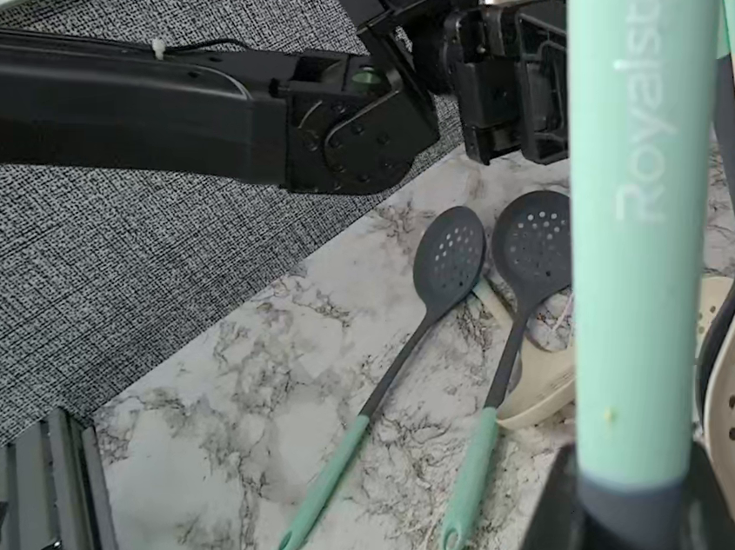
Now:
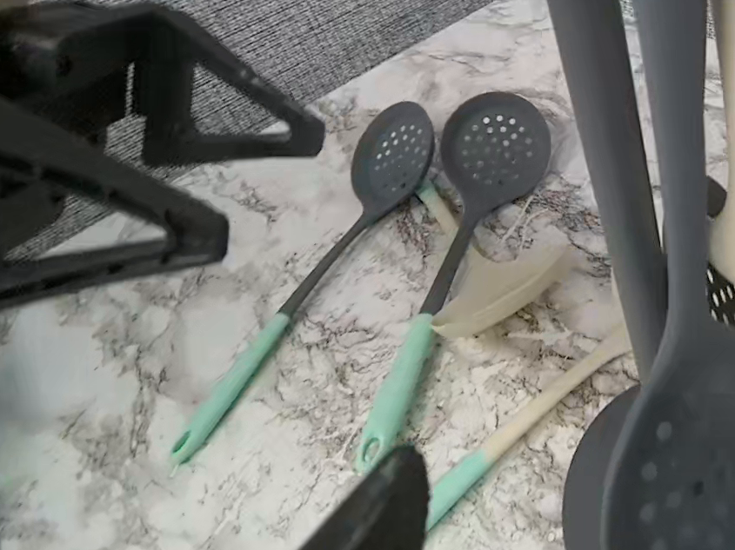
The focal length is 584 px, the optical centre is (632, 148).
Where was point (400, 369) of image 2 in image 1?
[470, 462]
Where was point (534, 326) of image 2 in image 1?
hidden
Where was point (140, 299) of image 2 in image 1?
[237, 408]
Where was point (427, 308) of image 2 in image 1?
[490, 401]
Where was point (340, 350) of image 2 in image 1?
[416, 446]
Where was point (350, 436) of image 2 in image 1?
[431, 528]
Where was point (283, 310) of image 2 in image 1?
[363, 411]
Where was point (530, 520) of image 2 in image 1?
out of view
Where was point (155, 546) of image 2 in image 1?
out of view
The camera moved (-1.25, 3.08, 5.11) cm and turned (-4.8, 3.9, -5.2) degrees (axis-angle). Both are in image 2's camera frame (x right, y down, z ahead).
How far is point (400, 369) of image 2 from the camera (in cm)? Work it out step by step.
Same point in image 1: (470, 462)
Lens distortion: small, but non-square pixels can throw off triangulation
Depth ≈ 40.3 cm
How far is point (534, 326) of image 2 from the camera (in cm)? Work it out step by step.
Same point in image 1: hidden, so can't triangulate
Depth ≈ 44.2 cm
